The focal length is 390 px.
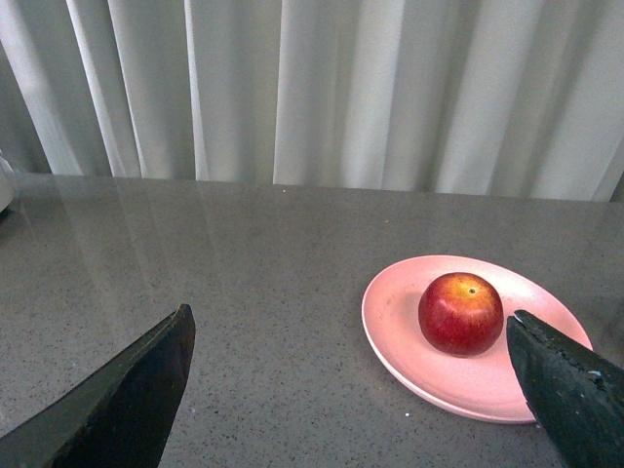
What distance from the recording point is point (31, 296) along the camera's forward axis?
0.469m

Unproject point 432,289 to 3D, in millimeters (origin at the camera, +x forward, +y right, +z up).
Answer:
(389, 121, -49)

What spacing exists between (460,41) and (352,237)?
13.91 inches

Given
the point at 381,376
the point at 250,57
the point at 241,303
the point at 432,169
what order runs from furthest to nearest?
the point at 432,169
the point at 250,57
the point at 241,303
the point at 381,376

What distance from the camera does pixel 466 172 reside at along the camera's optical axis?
703mm

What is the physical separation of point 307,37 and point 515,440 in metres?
0.580

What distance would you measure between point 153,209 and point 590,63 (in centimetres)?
74.7

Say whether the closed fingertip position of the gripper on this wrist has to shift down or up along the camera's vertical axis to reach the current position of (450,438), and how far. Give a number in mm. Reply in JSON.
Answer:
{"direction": "down", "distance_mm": 142}

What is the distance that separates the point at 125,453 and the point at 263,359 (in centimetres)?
32.5

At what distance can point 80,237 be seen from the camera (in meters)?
0.593

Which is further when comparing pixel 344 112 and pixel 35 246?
pixel 344 112

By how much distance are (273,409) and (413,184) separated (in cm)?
52.5

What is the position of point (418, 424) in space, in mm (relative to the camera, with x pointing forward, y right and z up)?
(327, 91, -156)

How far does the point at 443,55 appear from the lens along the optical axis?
2.002ft

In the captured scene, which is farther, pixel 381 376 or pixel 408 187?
pixel 408 187

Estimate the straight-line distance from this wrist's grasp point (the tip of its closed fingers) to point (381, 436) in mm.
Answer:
263

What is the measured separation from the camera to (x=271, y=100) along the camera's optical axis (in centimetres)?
67.5

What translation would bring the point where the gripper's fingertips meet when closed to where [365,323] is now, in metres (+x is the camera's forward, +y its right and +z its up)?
(0.292, 0.045, -0.063)

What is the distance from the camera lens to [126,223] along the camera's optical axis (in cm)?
62.9

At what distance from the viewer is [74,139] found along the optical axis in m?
0.741

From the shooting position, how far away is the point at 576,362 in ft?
0.252

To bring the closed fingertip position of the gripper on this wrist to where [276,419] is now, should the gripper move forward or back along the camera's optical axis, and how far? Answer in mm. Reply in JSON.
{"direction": "forward", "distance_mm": 229}

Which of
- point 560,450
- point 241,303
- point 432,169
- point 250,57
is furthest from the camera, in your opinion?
point 432,169

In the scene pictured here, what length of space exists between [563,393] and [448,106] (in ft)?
2.173

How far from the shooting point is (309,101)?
0.658 m

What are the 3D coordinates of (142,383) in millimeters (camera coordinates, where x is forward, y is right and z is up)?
(76, -33, -28)

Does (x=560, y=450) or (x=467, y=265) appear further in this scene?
(x=467, y=265)
